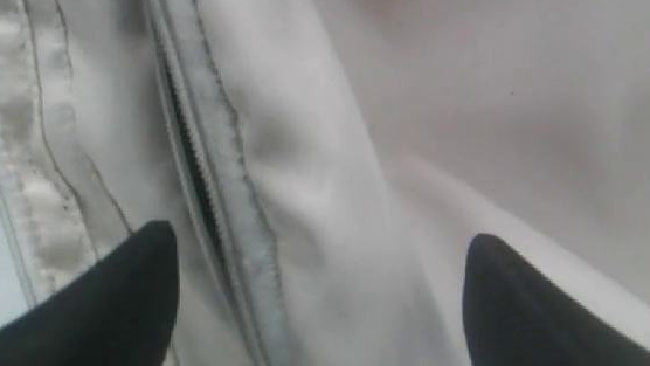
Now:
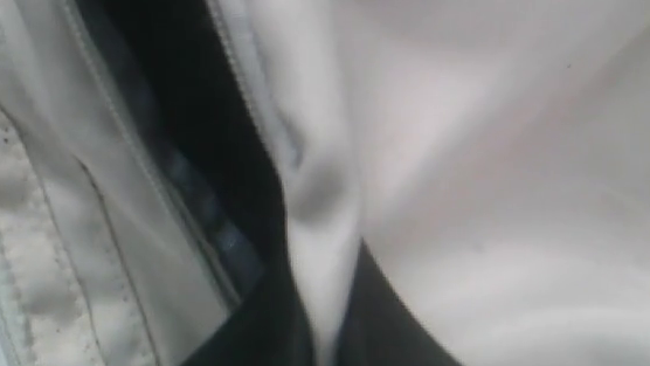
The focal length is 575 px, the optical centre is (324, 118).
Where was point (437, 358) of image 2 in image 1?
on the gripper
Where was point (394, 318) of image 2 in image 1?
on the gripper
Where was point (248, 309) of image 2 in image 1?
on the gripper
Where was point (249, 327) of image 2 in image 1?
on the gripper
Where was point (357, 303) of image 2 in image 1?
on the gripper
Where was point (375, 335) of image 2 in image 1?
on the gripper
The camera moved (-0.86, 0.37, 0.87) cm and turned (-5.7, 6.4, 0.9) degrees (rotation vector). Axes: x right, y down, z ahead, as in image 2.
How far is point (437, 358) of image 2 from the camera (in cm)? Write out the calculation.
Match in image 1: it moves with the camera, so can't triangulate
Depth ~ 7.4 cm
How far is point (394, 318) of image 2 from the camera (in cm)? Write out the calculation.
Match in image 1: it moves with the camera, so can't triangulate
Depth ~ 8.3 cm
